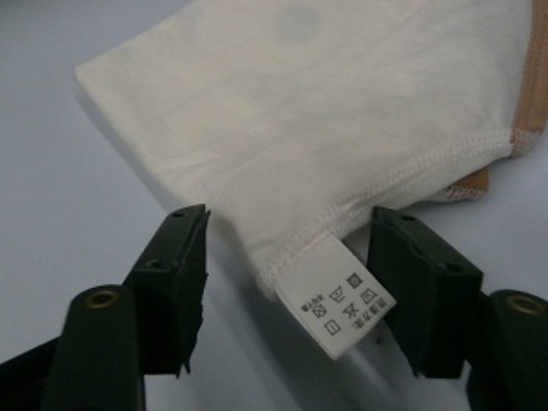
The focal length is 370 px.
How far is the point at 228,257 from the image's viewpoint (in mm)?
113

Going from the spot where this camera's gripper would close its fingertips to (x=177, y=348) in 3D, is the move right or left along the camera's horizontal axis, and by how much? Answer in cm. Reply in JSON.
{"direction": "left", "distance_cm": 2.0}

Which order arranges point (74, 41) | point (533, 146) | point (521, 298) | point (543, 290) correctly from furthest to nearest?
point (74, 41) → point (533, 146) → point (543, 290) → point (521, 298)

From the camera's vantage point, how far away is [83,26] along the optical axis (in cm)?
18.5

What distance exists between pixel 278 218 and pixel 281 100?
67 mm

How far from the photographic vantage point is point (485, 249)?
116 millimetres

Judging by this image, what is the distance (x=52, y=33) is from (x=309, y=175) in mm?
175

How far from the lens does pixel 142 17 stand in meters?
0.18

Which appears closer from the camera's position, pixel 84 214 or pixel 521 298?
pixel 521 298

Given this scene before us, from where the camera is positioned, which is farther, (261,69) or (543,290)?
(261,69)

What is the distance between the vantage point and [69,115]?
15.8 centimetres

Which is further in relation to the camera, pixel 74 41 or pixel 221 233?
pixel 74 41

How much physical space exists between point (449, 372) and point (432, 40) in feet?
0.39

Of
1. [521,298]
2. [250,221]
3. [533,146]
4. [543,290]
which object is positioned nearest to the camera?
[521,298]

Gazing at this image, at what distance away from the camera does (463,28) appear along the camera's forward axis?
14.0cm

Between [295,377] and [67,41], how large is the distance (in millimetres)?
187

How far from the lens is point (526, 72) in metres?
0.13

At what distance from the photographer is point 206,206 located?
0.10 meters

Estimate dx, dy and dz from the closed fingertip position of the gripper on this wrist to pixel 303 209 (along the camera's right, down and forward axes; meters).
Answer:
(0.005, -0.006, -0.027)

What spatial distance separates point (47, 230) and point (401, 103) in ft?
0.44

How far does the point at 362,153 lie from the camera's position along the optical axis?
0.316 ft

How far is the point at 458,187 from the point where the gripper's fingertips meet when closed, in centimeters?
5.5

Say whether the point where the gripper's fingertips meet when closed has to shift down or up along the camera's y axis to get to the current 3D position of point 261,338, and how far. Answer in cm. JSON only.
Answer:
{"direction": "down", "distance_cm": 3.2}

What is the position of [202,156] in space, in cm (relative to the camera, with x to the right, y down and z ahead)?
(-2.2, -1.5, 11.5)

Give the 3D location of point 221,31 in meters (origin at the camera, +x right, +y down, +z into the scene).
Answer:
(-0.023, -0.077, 0.163)

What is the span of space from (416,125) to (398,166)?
0.02 meters

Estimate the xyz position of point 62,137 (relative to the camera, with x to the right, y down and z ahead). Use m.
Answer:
(-0.090, -0.029, 0.152)
